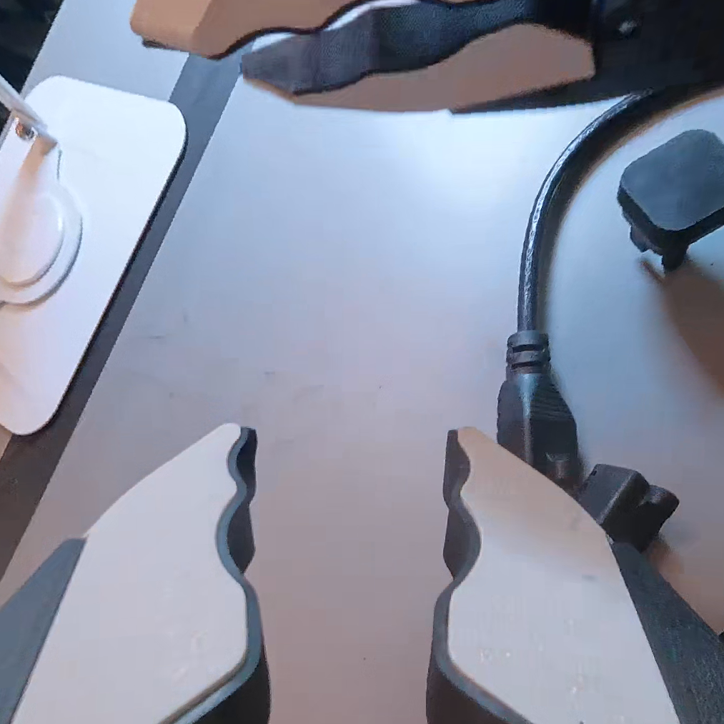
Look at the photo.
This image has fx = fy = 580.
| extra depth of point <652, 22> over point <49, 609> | 6.0 cm |
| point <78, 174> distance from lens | 40.5 cm |
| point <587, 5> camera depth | 14.1 cm |
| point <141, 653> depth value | 6.7 cm |
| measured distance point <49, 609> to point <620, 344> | 23.0 cm |
